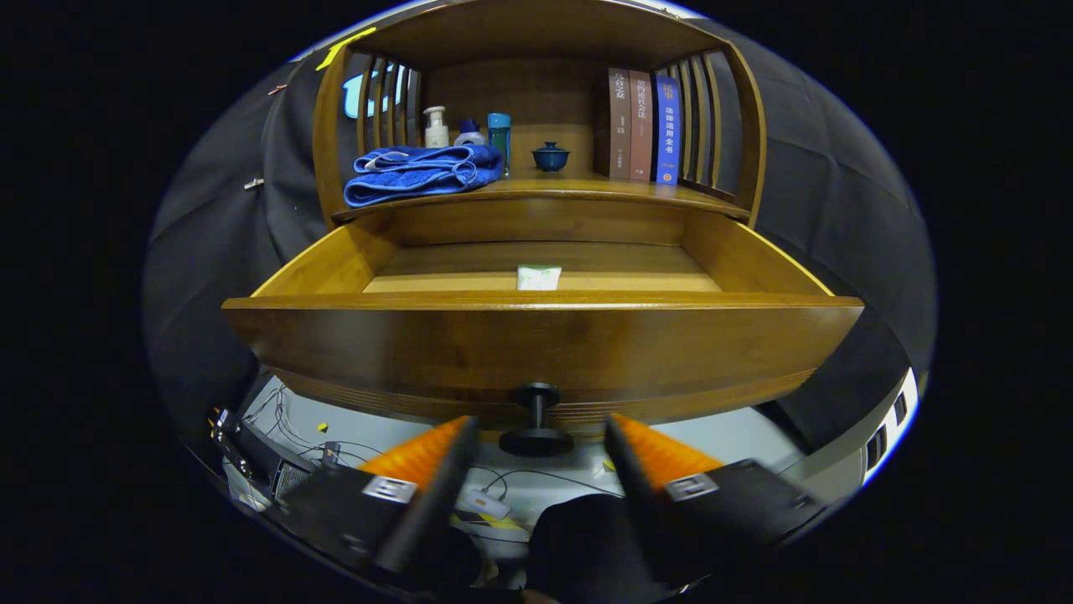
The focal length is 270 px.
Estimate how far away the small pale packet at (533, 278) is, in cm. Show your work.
Actual size ≈ 4.9 cm
Opposite edges: (517, 278), (559, 278)
Apparent size = 559 − 517 = 42 px
Distance = focal length × actual size ÷ apparent size = 270 × 4.9 ÷ 42 = 31.5 cm
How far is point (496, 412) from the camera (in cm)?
15.8
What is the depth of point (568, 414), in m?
0.159
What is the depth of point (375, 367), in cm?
13.8
